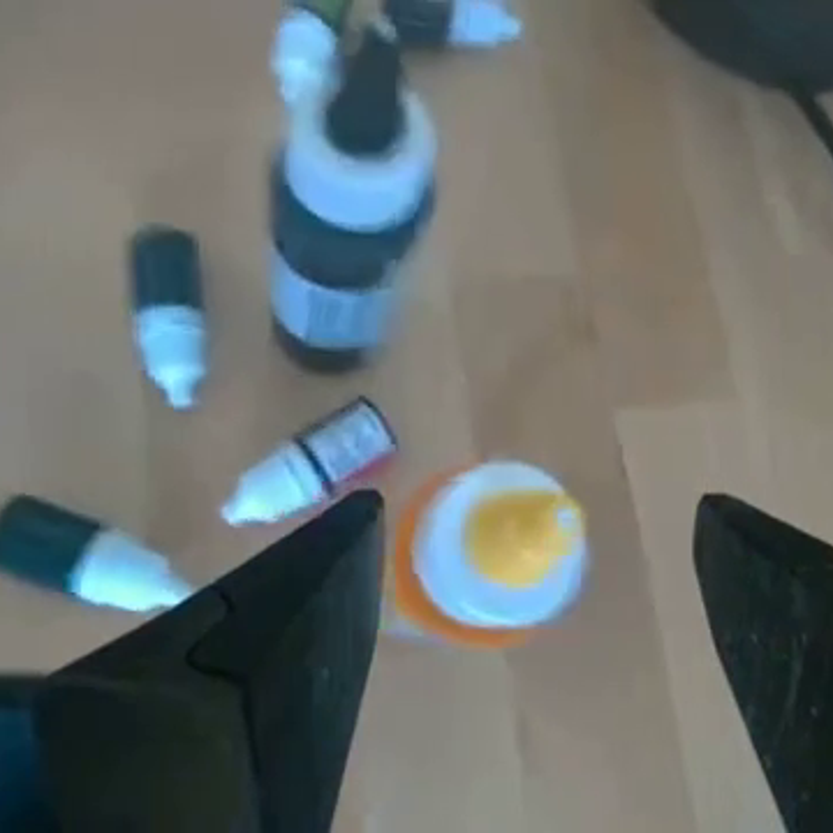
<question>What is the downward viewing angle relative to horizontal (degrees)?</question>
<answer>71</answer>
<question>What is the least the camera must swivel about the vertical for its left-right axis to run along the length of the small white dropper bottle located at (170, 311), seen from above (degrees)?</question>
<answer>85</answer>
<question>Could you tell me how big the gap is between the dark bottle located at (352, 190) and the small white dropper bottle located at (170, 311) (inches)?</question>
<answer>0.7</answer>
